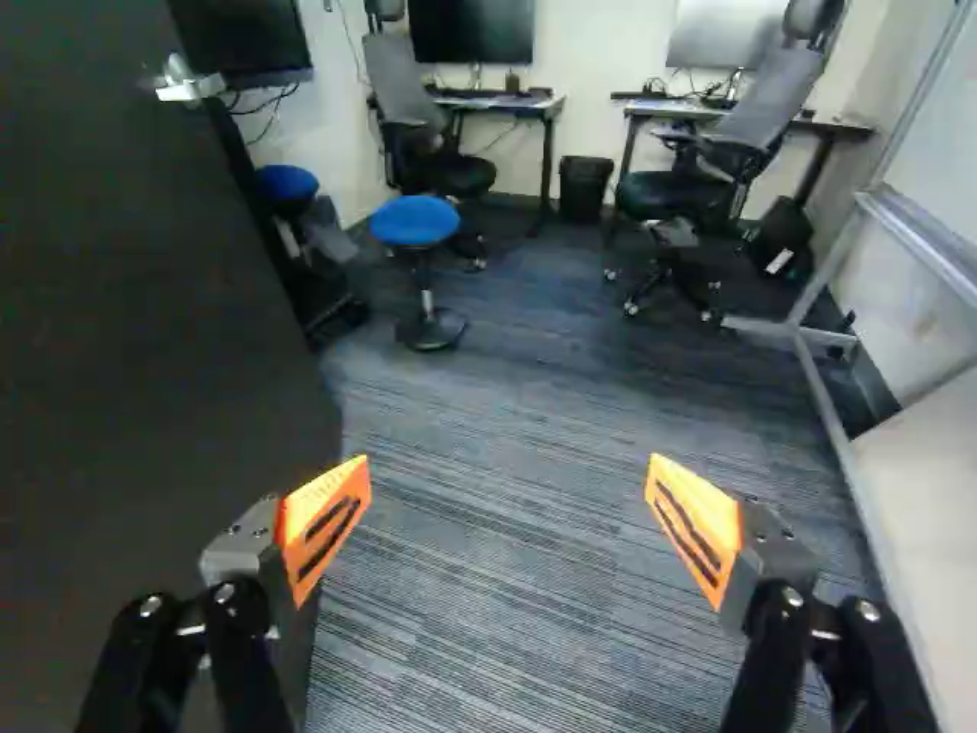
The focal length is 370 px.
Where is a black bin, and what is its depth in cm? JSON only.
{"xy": [585, 176], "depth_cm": 251.7}
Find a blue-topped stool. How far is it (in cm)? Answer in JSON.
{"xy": [412, 225], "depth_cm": 131.1}
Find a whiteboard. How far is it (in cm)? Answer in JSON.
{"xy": [913, 168], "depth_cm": 105.0}
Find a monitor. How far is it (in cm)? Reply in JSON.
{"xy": [452, 31], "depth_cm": 228.7}
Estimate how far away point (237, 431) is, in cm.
66.9
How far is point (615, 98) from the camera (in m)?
2.261
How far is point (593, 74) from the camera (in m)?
2.338
